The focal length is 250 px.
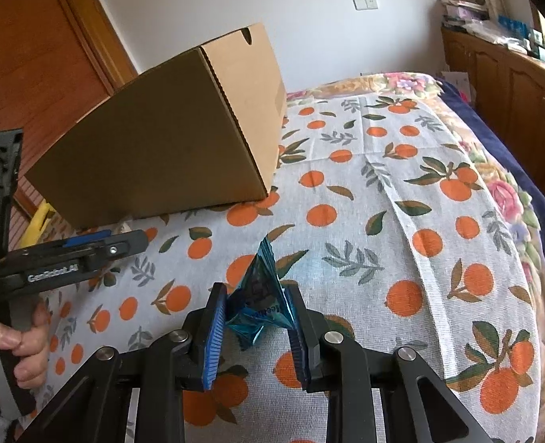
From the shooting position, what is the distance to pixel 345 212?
161mm

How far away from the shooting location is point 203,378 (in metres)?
0.061

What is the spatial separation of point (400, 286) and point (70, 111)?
3.898ft

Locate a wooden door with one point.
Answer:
(21, 65)

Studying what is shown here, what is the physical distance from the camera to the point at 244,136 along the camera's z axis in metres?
0.153

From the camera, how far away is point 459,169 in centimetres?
15.2

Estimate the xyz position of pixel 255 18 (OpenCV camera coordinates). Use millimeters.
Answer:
(-94, -1487, 1346)

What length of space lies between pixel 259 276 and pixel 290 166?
0.137 metres

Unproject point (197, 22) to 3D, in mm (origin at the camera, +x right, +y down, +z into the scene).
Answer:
(-536, -1536, 1370)

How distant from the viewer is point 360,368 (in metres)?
0.060

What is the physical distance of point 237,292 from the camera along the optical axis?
0.345 ft

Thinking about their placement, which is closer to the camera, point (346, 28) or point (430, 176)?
point (430, 176)

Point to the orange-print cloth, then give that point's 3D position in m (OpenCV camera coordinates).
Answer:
(401, 209), at (0.086, -0.008, 0.148)

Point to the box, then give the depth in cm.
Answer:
(181, 133), 15.1 cm

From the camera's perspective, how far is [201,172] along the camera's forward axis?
0.581ft

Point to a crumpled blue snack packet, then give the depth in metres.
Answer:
(259, 297), 0.098 metres

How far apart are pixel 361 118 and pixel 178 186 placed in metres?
0.200

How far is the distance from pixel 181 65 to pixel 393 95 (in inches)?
10.34

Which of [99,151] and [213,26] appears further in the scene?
[213,26]

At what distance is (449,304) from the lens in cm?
9.8
